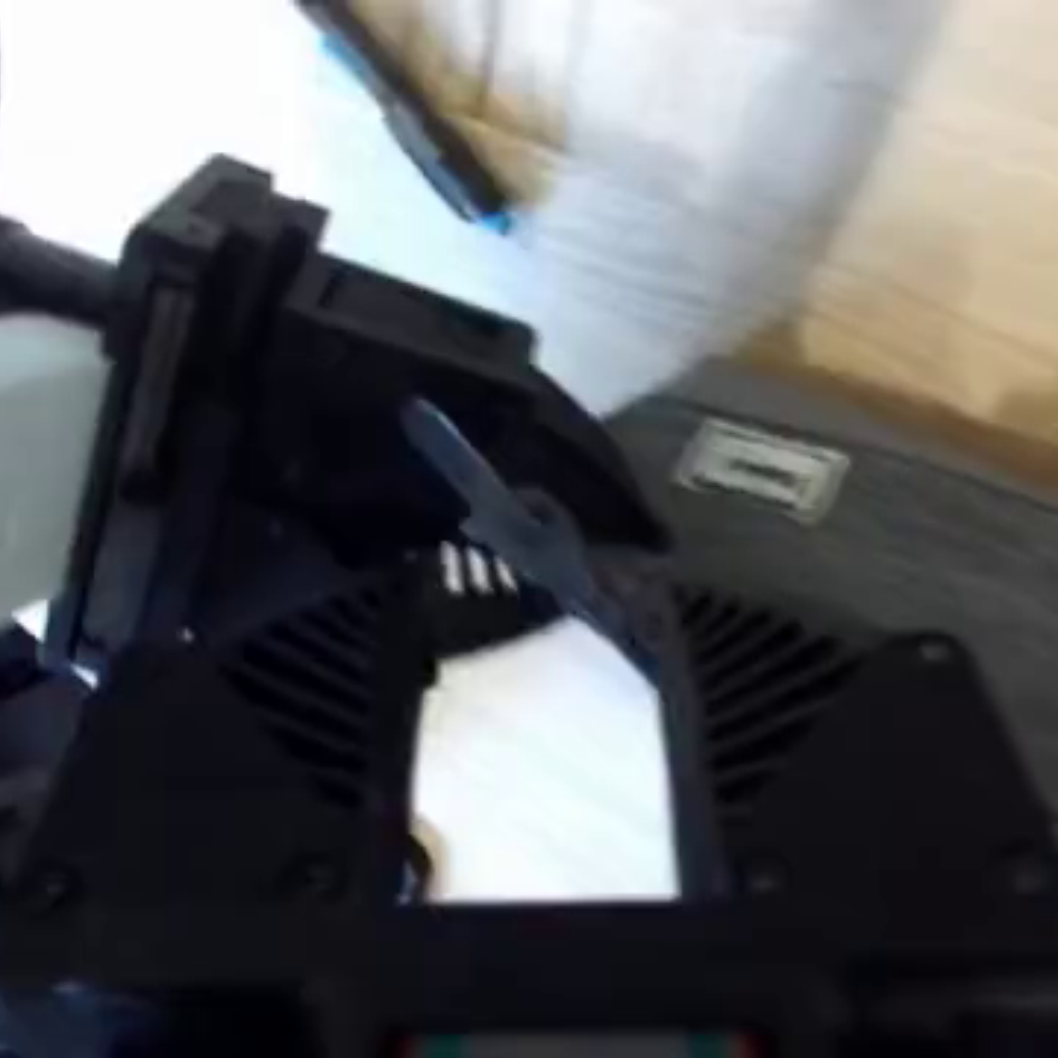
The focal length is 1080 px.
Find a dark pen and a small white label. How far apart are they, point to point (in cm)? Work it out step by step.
Dark pen: at (448, 163), depth: about 33.5 cm
Small white label: at (742, 459), depth: about 26.9 cm
Difference across the image: about 12.4 cm
Depth difference = 33.5 - 26.9 = 6.6 cm
Total distance = sqrt(difference across the image^2 + depth difference^2) = sqrt(12.4^2 + 6.6^2) = 14.0 cm
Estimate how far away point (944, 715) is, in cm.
13.6
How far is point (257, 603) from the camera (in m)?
0.233
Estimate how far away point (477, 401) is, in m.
0.214
